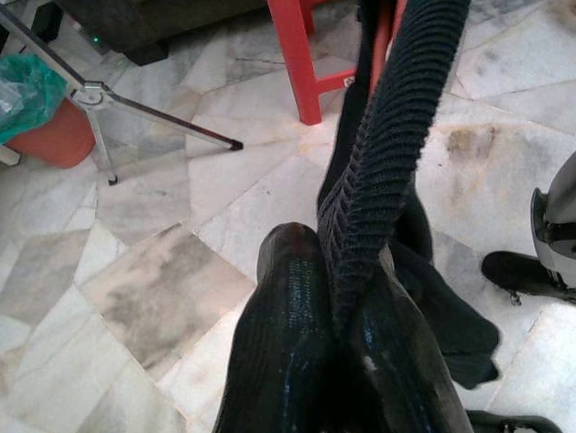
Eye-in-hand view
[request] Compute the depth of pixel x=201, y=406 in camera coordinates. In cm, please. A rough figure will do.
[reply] 72
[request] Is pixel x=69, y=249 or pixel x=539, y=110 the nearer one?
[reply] pixel x=539, y=110
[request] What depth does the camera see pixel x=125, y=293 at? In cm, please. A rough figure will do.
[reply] 87
